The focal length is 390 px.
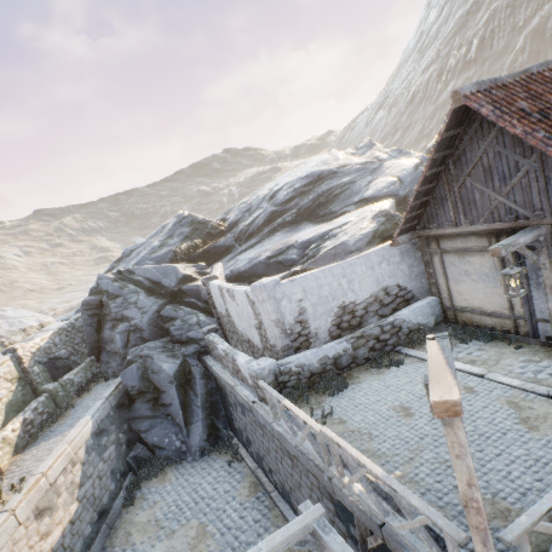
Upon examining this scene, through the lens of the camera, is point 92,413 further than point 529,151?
Yes

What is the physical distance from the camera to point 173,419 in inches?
623

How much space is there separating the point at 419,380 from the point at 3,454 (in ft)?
44.9

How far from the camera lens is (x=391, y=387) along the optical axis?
958cm

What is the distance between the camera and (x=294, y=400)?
10138 millimetres

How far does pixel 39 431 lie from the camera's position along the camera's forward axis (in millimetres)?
14425

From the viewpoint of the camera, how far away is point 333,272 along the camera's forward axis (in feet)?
37.1

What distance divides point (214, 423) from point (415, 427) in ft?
33.1

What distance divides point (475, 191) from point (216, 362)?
1089 centimetres

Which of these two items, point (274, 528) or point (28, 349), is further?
point (28, 349)

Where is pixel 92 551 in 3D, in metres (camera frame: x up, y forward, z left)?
(-8.70, 11.48, 5.79)

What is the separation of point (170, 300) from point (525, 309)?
14555 millimetres

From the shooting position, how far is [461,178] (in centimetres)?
934

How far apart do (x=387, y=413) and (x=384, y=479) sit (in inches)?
139

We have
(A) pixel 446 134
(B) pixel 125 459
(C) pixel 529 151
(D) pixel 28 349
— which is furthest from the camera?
(D) pixel 28 349

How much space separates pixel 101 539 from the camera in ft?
39.4

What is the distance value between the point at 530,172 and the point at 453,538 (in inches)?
274

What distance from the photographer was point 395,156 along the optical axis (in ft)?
84.5

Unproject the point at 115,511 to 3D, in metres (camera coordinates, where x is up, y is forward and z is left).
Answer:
(-8.47, 13.18, 5.77)

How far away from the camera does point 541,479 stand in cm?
581

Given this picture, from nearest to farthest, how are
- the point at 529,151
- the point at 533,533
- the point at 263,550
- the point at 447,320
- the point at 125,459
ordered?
the point at 533,533
the point at 263,550
the point at 529,151
the point at 447,320
the point at 125,459

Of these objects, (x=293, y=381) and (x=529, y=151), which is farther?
(x=293, y=381)

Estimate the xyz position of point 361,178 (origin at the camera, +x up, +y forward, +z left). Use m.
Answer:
(6.03, 24.97, -5.31)
